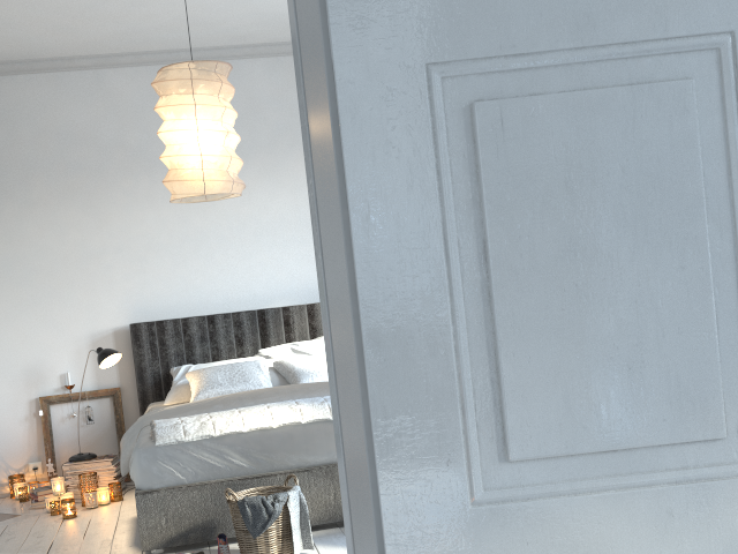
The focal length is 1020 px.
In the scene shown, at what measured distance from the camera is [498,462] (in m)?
1.40

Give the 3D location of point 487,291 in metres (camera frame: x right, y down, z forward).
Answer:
(0.16, 0.02, 1.40)

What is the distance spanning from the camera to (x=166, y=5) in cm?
577

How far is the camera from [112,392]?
6778 millimetres

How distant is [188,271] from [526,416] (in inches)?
225

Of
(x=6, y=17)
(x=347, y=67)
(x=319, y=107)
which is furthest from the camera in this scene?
(x=6, y=17)

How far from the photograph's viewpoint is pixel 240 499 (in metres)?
4.58

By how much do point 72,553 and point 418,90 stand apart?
4.20m

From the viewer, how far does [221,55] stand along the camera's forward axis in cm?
694

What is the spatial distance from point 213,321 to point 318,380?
3.22 ft

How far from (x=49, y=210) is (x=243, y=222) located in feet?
4.22

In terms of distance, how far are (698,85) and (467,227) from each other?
37cm

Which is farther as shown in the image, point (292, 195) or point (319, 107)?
point (292, 195)

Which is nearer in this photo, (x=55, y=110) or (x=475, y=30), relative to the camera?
(x=475, y=30)

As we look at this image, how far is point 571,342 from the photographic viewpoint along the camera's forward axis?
4.59 feet

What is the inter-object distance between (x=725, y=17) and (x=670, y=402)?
1.72ft

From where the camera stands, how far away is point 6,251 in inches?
264

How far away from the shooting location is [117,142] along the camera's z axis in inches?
270

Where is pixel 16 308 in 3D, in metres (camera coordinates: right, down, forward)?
(-2.33, 0.21, 6.71)

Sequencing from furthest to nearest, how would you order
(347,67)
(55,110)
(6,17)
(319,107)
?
(55,110), (6,17), (319,107), (347,67)

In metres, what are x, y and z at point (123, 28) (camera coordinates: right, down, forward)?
(-1.46, -1.48, 6.16)

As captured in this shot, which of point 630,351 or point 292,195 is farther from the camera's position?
point 292,195

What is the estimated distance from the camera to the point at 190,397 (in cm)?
632
